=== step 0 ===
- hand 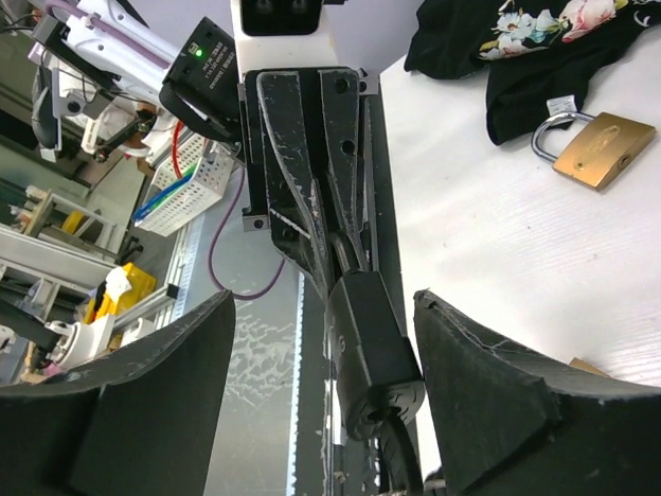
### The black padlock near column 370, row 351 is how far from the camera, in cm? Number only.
13.9

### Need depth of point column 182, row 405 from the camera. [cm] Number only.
9.5

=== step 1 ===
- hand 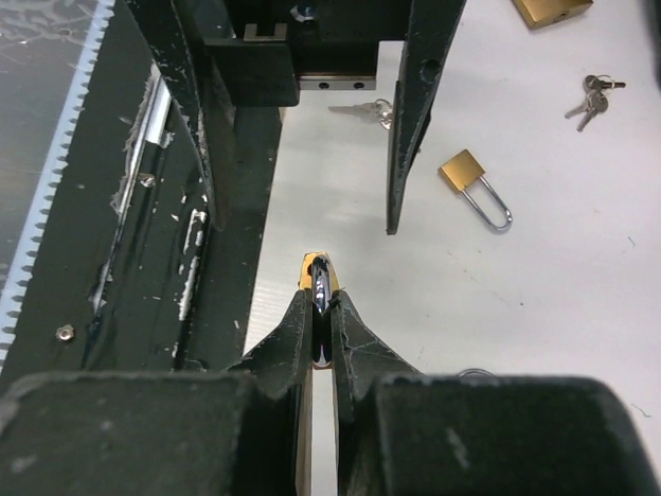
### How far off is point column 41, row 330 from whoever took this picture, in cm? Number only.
28.1

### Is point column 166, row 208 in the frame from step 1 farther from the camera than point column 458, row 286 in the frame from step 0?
No

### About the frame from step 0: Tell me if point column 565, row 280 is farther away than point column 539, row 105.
No

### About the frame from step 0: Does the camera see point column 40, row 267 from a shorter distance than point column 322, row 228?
No

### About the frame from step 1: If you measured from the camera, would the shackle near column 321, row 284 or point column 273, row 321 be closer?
shackle near column 321, row 284

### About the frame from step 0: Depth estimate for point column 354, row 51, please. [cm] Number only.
74.0

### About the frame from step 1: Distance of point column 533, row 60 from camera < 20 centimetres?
No

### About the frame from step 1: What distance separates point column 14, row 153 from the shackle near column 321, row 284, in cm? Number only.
30.3

